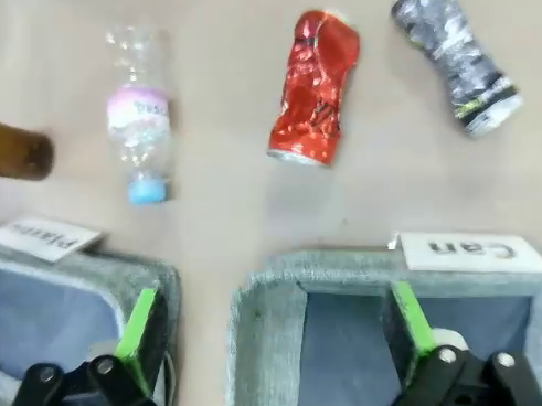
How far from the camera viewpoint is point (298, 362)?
32.5cm

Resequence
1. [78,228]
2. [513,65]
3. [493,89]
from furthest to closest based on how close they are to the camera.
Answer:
[78,228]
[513,65]
[493,89]

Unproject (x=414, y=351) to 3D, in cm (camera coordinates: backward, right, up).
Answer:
(-9.8, 3.8, -4.0)

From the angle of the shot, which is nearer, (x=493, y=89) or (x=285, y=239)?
(x=493, y=89)

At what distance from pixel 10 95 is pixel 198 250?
1.045 ft

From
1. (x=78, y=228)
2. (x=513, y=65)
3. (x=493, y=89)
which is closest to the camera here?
(x=493, y=89)

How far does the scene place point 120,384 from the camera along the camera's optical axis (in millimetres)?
83

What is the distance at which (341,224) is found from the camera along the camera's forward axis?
32.9cm

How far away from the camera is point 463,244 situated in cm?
28.3

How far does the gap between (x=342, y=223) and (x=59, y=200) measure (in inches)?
11.57

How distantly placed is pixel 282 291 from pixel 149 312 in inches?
8.22

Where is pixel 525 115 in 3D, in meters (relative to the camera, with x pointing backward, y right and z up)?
(-0.296, 0.225, 0.075)

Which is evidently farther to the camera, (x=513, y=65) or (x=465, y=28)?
(x=513, y=65)

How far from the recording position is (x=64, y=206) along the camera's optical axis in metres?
0.387

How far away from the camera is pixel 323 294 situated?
32.0 centimetres

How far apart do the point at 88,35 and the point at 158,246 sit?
0.249 m

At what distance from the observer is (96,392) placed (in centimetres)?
8.2

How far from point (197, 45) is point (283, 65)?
0.291 ft

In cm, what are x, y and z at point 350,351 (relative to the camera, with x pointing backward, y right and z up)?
(-31.7, 6.7, -12.5)

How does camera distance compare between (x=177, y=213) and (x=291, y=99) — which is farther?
(x=177, y=213)

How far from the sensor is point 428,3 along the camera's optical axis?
0.270 meters

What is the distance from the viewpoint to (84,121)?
38.5 cm

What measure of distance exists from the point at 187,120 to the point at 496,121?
0.869 ft
